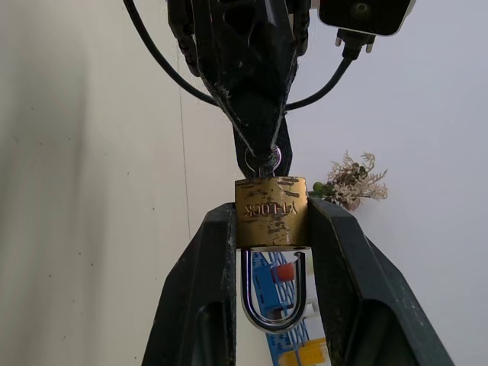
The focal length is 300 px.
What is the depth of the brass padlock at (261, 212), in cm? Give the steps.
Actual size ≈ 2.2 cm
Endpoints: (236, 213), (307, 212)
Size in pixels = √((307 − 236)² + (213 − 212)²) = 71 px
Distance from the camera = focal length × actual size / size in pixels = 300 × 2.2 / 71 = 9.3 cm
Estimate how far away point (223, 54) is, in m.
0.086
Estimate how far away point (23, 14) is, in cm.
23.6
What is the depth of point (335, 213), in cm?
8.4
